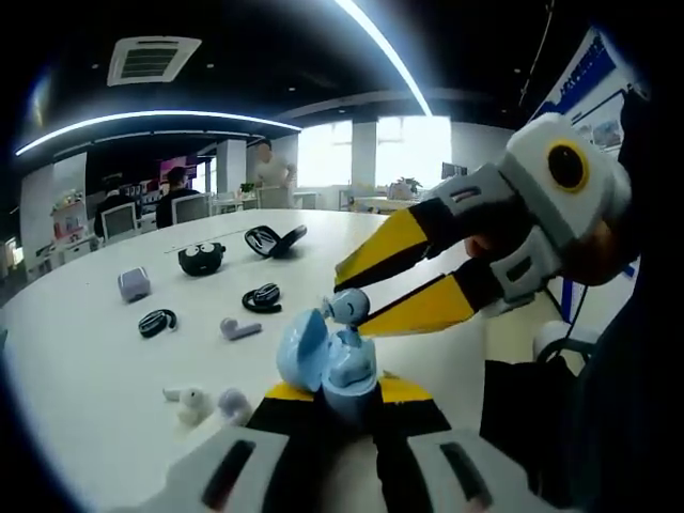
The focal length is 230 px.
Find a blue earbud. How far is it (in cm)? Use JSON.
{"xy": [348, 308], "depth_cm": 9.2}
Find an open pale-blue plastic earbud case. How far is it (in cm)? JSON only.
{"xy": [326, 366], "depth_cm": 8.7}
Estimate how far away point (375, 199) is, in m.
2.360
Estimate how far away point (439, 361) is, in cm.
13.7
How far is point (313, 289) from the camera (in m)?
0.243
